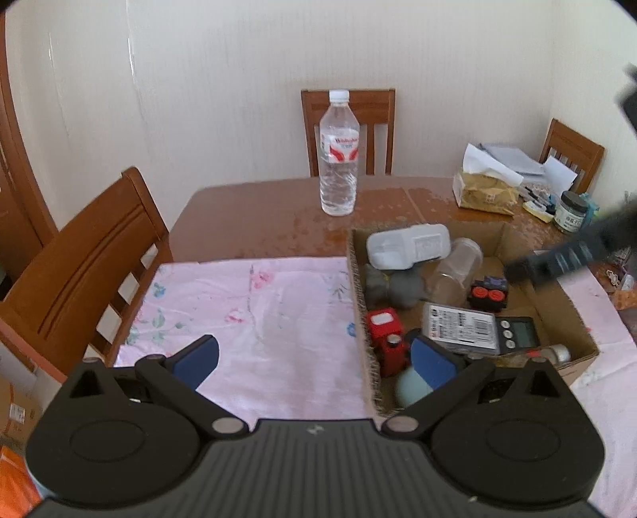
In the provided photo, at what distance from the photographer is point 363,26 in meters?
0.881

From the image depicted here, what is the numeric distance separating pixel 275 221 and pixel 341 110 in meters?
0.226

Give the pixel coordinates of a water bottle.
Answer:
[339,154]

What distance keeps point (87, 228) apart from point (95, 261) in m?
0.056

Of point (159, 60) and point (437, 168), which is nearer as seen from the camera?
point (159, 60)

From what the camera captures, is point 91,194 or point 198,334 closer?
point 198,334

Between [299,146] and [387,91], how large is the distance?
1.468ft

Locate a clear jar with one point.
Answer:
(456, 271)

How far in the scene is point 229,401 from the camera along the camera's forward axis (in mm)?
270

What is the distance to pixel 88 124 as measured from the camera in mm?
1021

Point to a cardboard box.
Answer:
(358,279)

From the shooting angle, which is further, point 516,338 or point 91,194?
point 91,194

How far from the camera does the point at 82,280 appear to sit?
0.361 m

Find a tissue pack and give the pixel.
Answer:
(486,191)

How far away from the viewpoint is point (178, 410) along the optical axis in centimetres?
6.5

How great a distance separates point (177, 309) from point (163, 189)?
3.852 feet

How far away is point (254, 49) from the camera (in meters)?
0.934

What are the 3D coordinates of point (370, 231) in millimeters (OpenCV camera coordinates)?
(72, -46, 377)

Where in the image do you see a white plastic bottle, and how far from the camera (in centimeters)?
(408, 246), 29.7 centimeters

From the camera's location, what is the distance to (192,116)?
3.584 ft

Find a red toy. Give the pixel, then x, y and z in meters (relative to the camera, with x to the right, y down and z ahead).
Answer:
[388,342], at (0.064, 0.064, 0.244)

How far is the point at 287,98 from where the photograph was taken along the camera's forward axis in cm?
108.1

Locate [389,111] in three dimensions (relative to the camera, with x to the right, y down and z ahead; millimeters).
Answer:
(310, -640, 1077)
